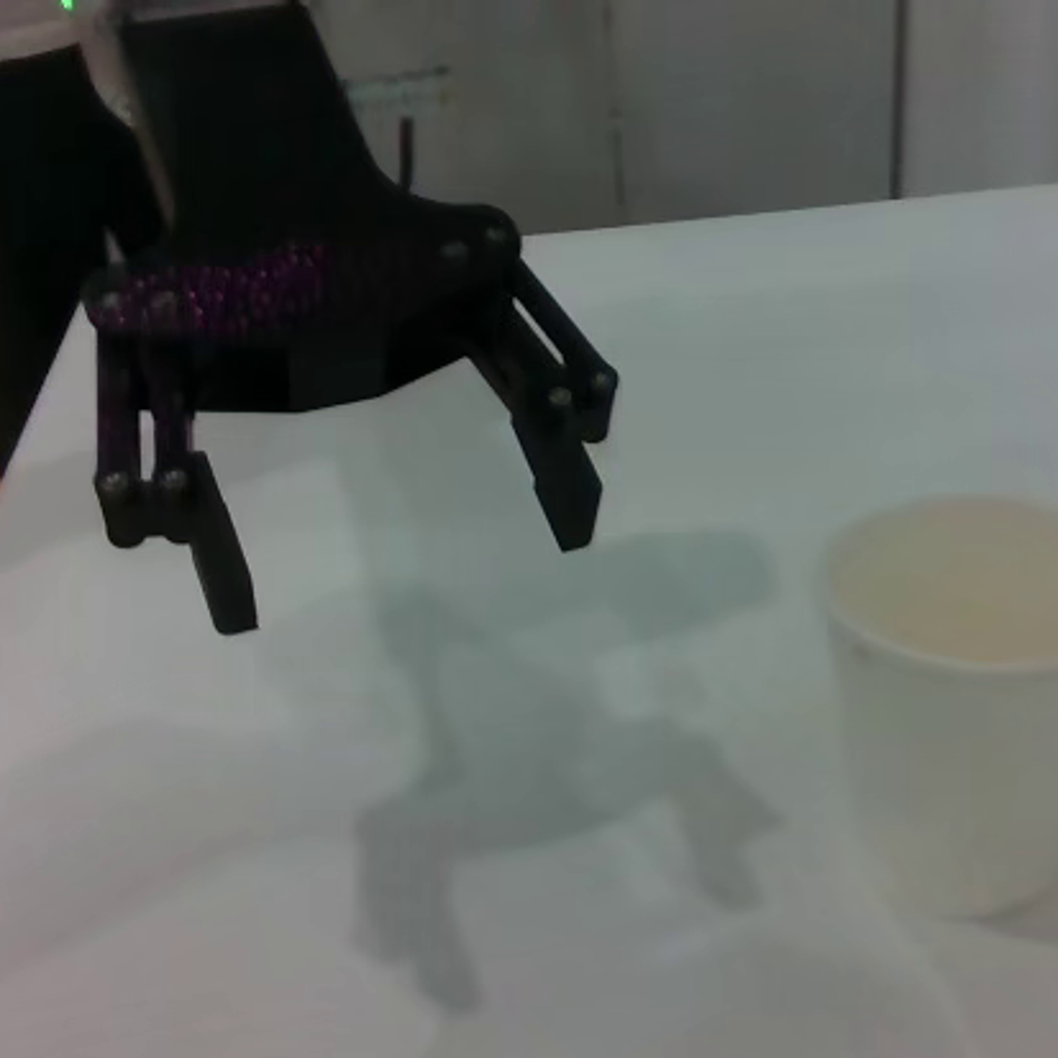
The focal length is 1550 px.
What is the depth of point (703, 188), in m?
1.72
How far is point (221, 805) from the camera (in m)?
0.42
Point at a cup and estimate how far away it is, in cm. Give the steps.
Position in the image: (990, 616)
Endpoints: (990, 498), (990, 913)
Span in the image = 913 - 498 = 415 px
Real span ≈ 9.9 cm
Distance = focal length * real span / span in the image = 1550 * 9.9 / 415 = 37.0 cm
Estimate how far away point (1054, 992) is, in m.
0.36
